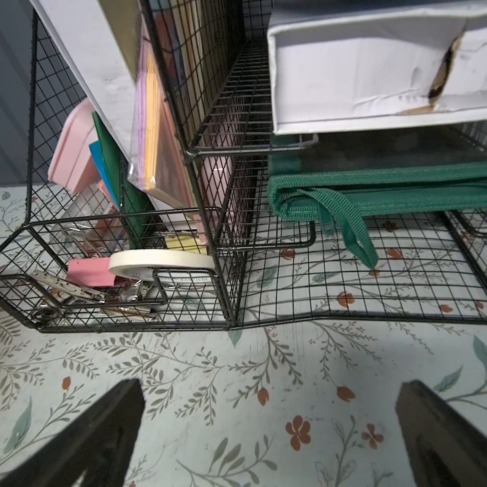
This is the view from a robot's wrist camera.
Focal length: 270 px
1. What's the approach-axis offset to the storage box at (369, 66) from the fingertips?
Approx. 8.1 centimetres.
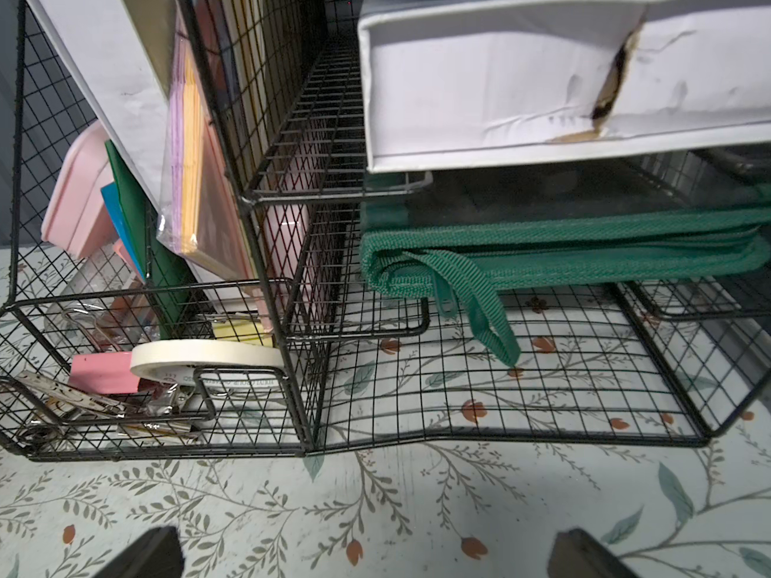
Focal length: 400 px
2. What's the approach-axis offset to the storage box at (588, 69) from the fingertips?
Approx. 8.3 centimetres.
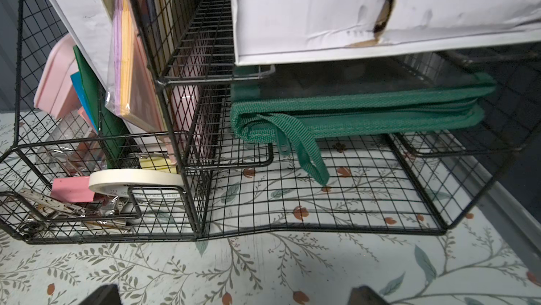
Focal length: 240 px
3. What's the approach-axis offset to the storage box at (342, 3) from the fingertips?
Approx. 8.1 centimetres.
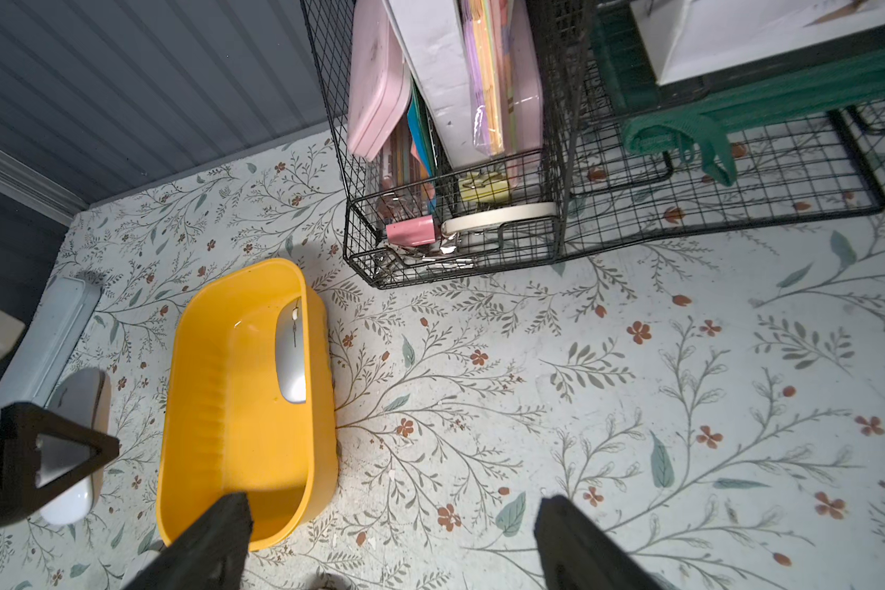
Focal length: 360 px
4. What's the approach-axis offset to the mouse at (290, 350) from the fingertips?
Approx. 24.9 centimetres.
